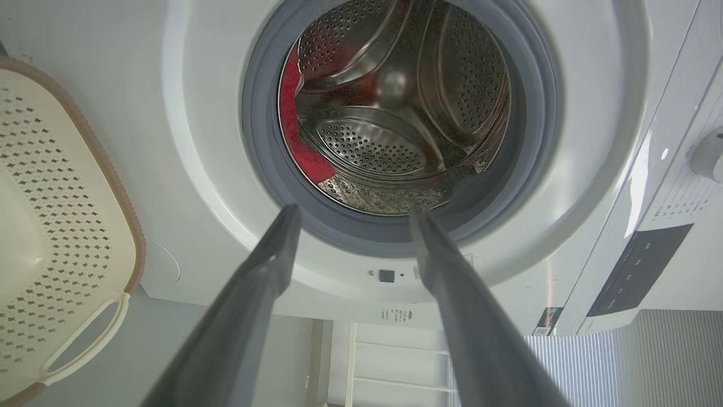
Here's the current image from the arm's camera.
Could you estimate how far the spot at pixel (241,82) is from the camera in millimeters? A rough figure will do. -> In this image, the depth of the spot at pixel (241,82) is roughly 307 millimeters.
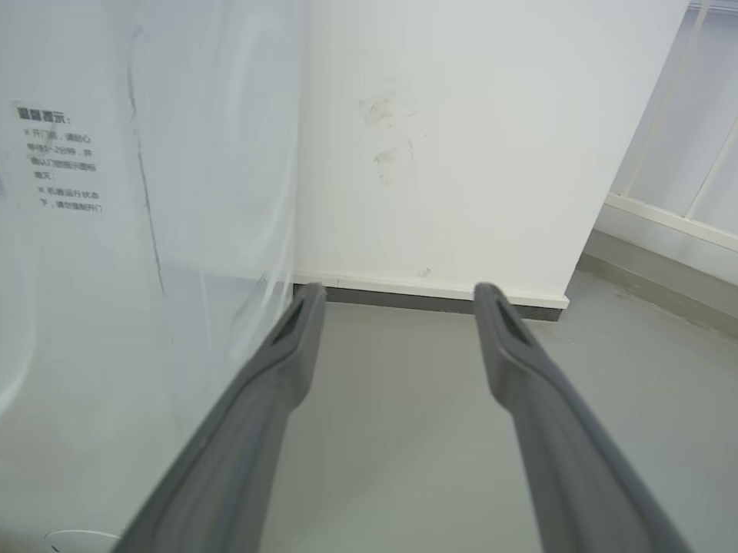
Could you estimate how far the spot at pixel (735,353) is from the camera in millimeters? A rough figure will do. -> In this image, the depth of the spot at pixel (735,353) is roughly 942 millimeters.
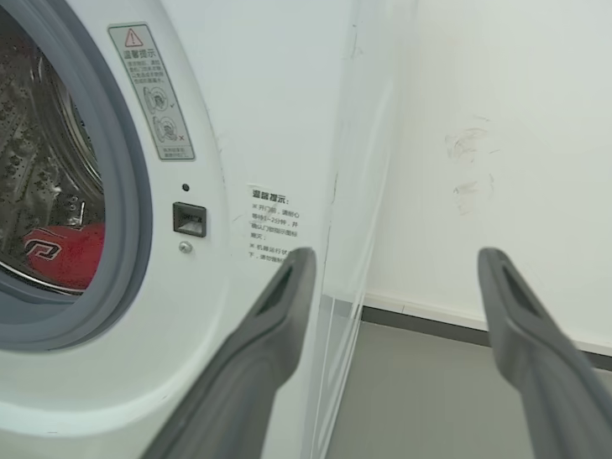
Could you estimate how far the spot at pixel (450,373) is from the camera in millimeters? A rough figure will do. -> In this image, the depth of the spot at pixel (450,373) is roughly 845 millimeters.
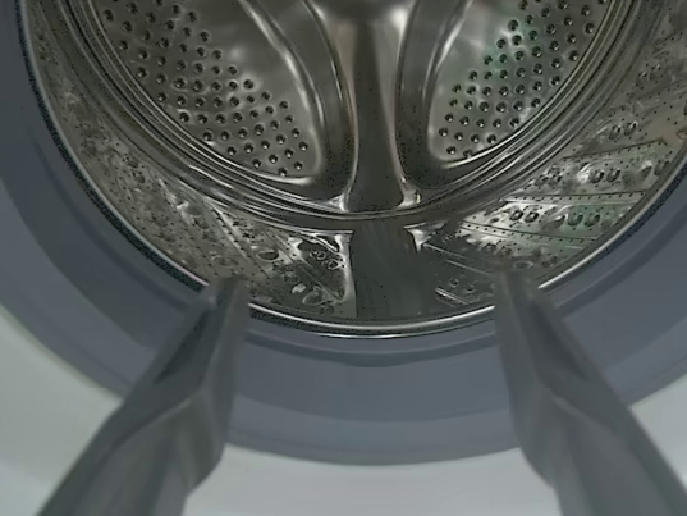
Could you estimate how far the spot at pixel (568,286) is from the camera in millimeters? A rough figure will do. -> In this image, the depth of the spot at pixel (568,286) is roughly 336 millimeters.
